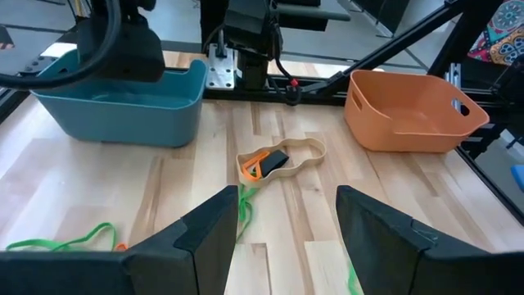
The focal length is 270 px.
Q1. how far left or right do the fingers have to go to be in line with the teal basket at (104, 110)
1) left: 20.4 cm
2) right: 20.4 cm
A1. 1

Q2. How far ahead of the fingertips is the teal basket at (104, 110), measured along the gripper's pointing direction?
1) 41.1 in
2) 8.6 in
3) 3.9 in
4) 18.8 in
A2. 2

